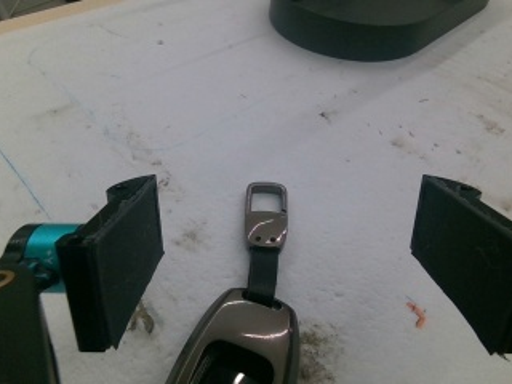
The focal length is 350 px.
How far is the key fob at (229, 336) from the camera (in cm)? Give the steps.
Physical size ~ 3.8 cm
Opposite edges: (191, 336), (298, 336)
Size in pixels = 298 - 191 = 107 px
Depth = focal length * physical size / size in pixels = 350 * 3.8 / 107 = 12.4 cm
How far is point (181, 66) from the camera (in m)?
0.270
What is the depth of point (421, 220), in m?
0.106
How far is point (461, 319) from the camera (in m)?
0.149
